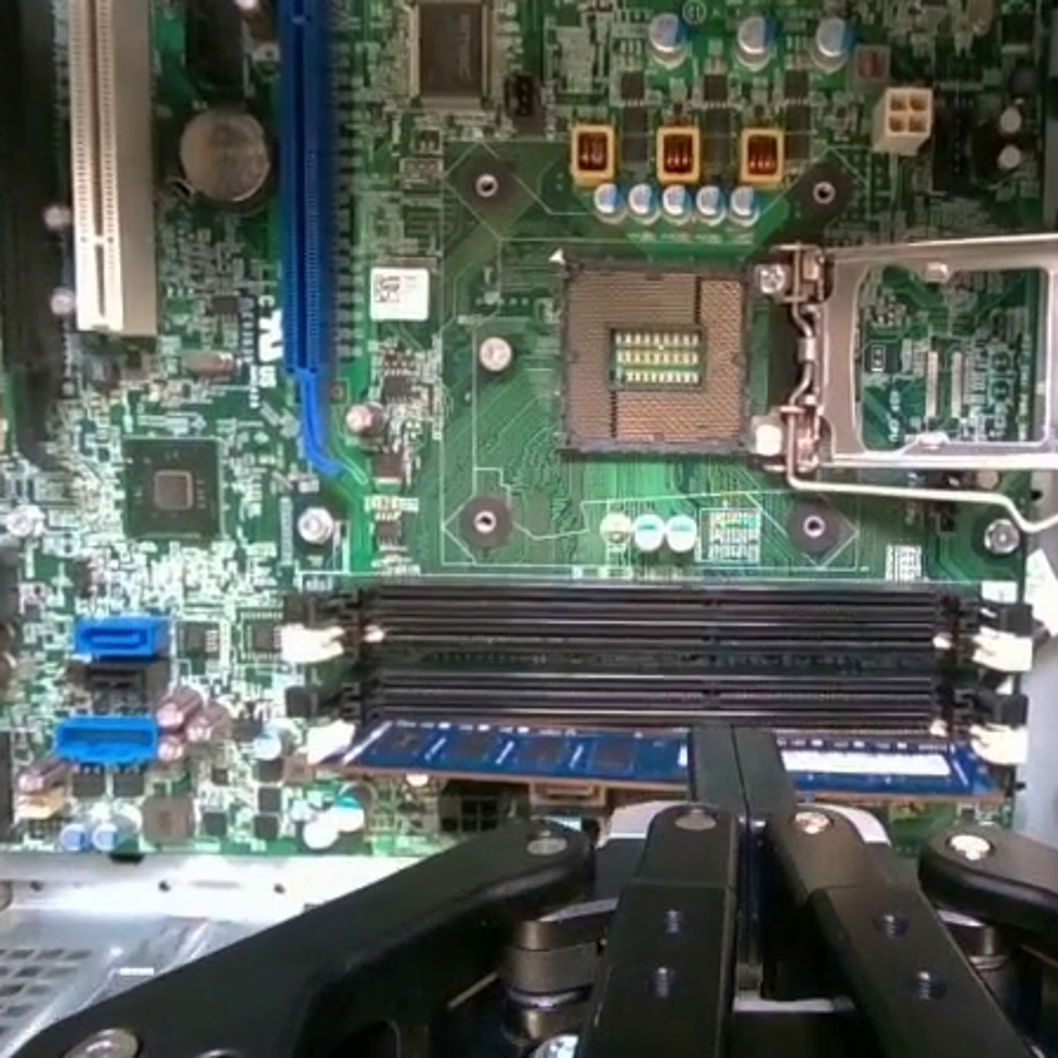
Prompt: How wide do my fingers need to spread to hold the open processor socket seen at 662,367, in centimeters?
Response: approx. 4.0 cm

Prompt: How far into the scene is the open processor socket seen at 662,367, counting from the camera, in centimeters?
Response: approx. 21.0 cm

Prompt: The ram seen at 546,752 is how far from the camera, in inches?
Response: approx. 7.8 in

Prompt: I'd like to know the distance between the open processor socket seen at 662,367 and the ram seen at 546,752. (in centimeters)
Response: approx. 8.8 cm

